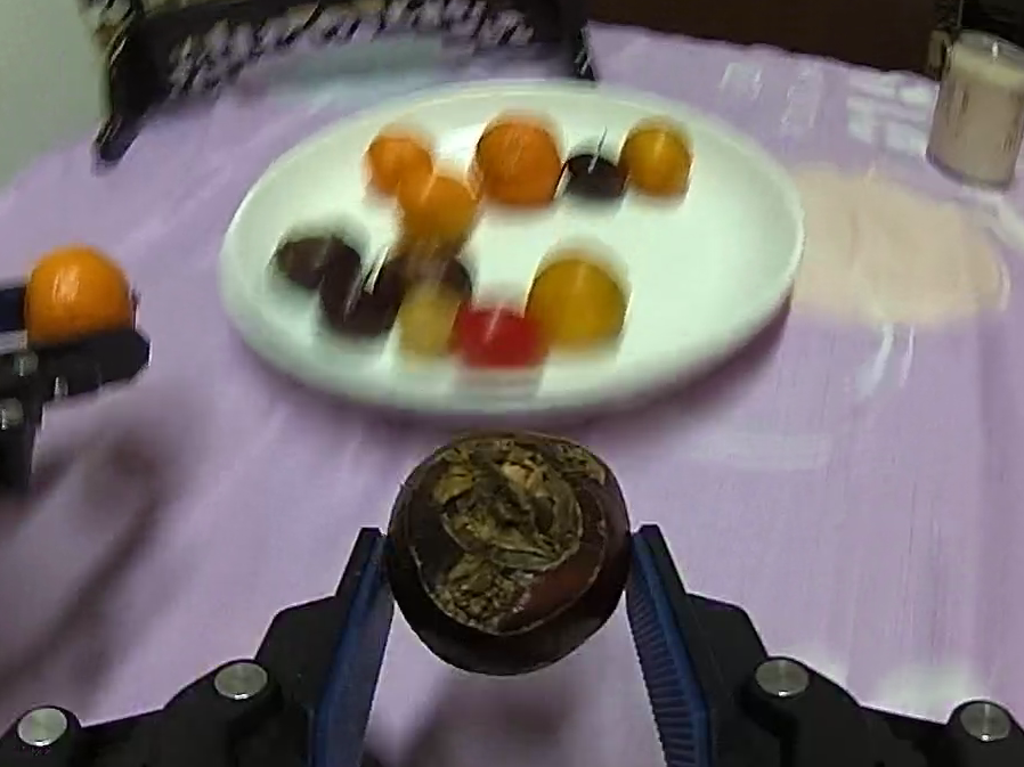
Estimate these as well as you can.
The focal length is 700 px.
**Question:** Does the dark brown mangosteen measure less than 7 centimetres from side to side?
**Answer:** yes

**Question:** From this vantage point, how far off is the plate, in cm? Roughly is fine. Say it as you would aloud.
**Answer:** thirty-one centimetres

